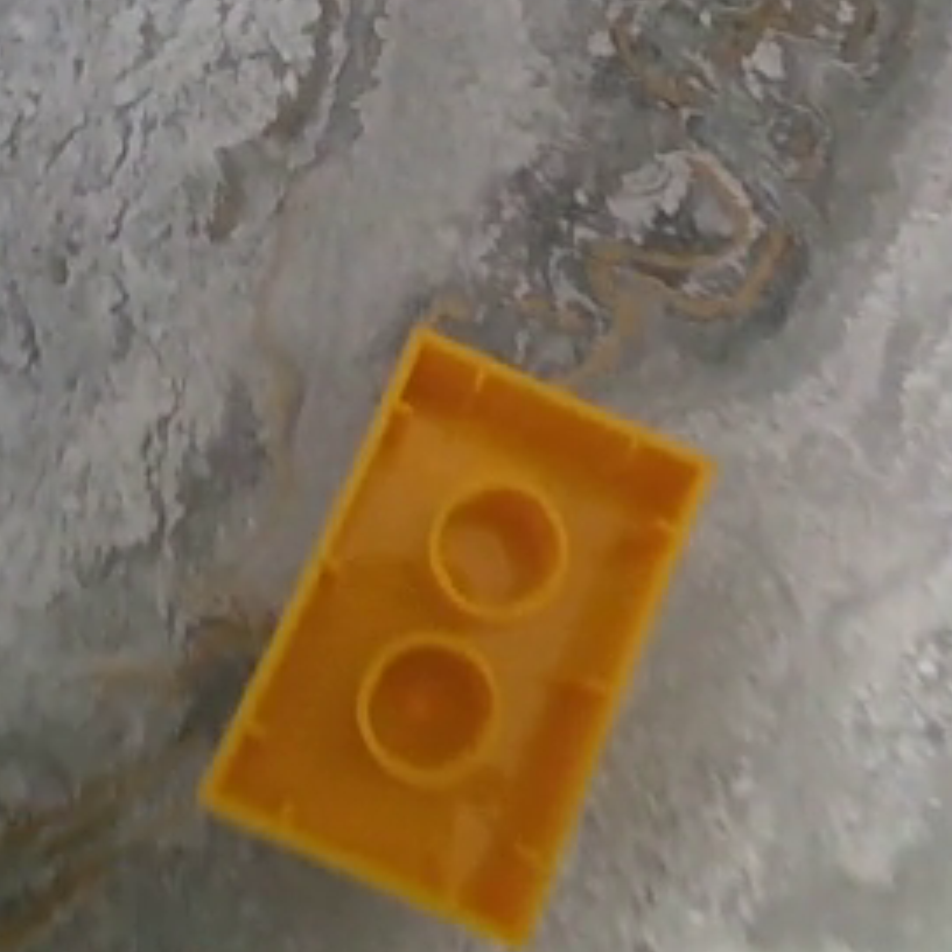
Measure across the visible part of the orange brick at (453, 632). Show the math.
Actual span ≈ 3.1 cm
Edges: (310, 568), (616, 706)
Span in the image = √((616 − 310)² + (706 − 568)²) = 336 px
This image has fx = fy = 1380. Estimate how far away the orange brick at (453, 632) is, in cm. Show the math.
Distance = focal length × actual span ÷ span in the image = 1380 × 3.1 ÷ 336 = 12.7 cm
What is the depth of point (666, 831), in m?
0.144
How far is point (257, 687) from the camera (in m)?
0.122
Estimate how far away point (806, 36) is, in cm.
16.9
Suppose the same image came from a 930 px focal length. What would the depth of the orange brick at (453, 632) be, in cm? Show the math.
Distance = focal length × actual span ÷ span in the image = 930 × 3.1 ÷ 336 = 8.6 cm
